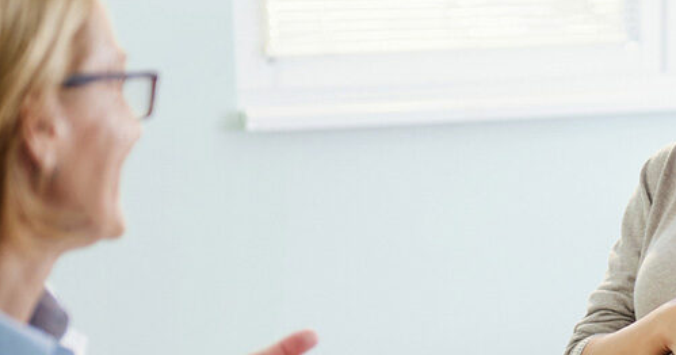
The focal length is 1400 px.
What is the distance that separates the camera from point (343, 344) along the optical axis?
2.92m

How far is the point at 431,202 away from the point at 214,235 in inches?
18.4

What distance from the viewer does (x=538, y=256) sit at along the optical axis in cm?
305

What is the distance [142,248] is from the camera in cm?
278

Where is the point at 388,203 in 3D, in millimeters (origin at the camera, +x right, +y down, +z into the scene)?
(105, 55, 2931)

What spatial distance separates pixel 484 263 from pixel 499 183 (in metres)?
0.18

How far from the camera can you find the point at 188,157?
2.79 metres

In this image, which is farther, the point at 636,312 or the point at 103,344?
the point at 103,344

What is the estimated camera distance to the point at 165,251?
2.80 meters

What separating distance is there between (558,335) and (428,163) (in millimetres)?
509

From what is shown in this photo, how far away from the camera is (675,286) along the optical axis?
1.60m

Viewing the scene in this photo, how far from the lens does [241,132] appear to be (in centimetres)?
282

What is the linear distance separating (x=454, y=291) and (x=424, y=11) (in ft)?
1.98

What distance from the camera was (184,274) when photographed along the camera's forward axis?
282cm

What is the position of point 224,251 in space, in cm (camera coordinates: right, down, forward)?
(-23, 15, 283)

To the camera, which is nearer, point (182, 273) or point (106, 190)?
point (106, 190)

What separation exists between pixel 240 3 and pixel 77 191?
6.48ft

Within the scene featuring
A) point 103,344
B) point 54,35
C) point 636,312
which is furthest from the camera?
point 103,344

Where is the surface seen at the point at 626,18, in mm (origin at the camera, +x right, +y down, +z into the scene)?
(659, -364, 3187)

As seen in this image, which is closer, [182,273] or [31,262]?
[31,262]

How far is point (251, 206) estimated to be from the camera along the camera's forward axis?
2842 millimetres

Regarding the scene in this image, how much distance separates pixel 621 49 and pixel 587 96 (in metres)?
0.19

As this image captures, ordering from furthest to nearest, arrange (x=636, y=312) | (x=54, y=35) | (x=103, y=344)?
(x=103, y=344) → (x=636, y=312) → (x=54, y=35)
